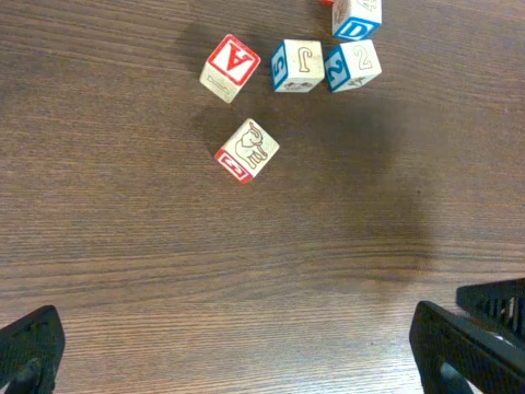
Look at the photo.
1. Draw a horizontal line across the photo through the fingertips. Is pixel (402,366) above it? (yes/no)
No
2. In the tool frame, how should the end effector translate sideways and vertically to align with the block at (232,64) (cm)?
Left by 0.5 centimeters and up by 4.7 centimeters
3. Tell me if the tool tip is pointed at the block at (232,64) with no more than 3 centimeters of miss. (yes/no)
No
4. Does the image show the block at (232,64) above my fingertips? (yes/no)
Yes
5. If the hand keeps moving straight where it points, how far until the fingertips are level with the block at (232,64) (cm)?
Approximately 19.5 centimeters
